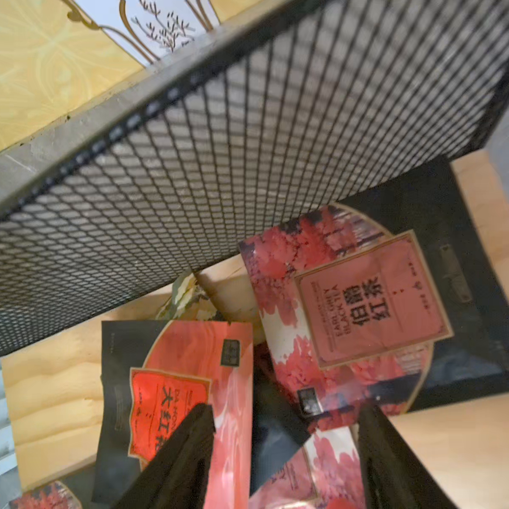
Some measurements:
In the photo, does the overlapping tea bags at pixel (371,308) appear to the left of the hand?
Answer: Nope.
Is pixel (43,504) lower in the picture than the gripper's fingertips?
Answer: Yep.
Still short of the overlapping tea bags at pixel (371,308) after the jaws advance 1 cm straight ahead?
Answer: Yep.
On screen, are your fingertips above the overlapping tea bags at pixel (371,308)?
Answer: Nope.
